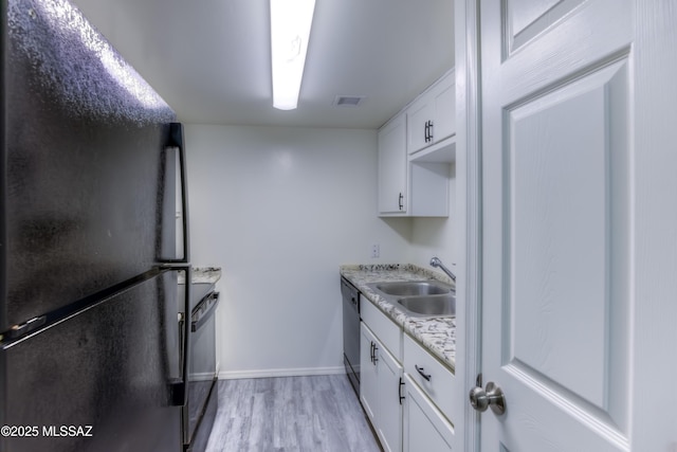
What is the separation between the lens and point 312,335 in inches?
127

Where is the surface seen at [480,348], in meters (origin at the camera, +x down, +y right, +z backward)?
(0.32, 0.37, -0.90)

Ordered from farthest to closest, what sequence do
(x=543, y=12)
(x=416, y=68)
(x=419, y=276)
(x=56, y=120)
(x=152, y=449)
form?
1. (x=419, y=276)
2. (x=416, y=68)
3. (x=152, y=449)
4. (x=543, y=12)
5. (x=56, y=120)

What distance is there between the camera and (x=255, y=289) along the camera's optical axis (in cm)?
314

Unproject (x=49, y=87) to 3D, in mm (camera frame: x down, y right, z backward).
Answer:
(-184, -384, -457)

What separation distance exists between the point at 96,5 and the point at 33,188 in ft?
4.65

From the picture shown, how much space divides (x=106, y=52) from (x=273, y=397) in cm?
277

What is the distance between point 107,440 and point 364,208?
9.26ft

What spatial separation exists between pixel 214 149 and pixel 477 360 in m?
2.83

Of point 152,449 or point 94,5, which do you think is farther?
point 94,5

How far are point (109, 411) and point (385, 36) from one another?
5.58 feet

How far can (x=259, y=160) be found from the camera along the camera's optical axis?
10.3 feet

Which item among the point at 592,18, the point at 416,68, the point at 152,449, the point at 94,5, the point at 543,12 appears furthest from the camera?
the point at 416,68

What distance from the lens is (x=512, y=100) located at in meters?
0.78

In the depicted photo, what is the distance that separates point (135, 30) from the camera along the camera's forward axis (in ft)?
5.14

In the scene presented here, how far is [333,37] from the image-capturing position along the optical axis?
161 cm

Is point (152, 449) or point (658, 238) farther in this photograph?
point (152, 449)

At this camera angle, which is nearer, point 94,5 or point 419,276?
point 94,5

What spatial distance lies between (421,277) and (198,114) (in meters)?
2.26

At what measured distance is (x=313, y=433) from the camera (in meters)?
2.30

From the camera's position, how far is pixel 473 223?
91cm

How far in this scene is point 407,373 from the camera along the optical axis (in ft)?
5.32

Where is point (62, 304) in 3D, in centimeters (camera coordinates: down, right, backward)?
(11, -39, -48)
